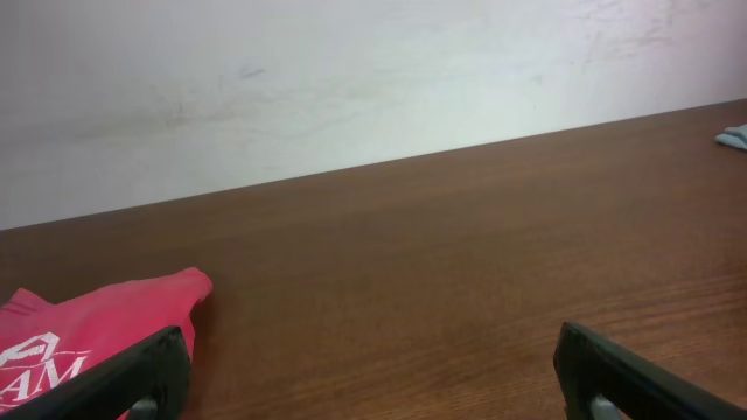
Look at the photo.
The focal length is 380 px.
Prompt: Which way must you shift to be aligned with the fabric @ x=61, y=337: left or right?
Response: Left.

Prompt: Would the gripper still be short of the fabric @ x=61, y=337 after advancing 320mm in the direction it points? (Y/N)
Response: N.

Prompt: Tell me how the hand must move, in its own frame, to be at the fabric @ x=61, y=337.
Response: Left: 242mm, down: 143mm, forward: 145mm.

